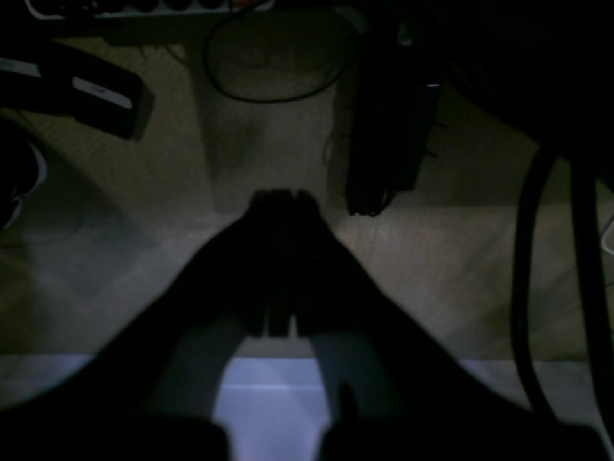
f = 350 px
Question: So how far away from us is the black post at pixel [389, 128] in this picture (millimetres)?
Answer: 629 millimetres

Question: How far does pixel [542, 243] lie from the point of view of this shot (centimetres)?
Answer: 86.5 centimetres

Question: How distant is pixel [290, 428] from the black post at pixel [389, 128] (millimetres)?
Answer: 847 millimetres

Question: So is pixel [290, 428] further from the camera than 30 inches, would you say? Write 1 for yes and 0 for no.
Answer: 1

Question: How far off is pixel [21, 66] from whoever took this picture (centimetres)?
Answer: 54.0 centimetres

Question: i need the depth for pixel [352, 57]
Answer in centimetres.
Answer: 60.4 centimetres

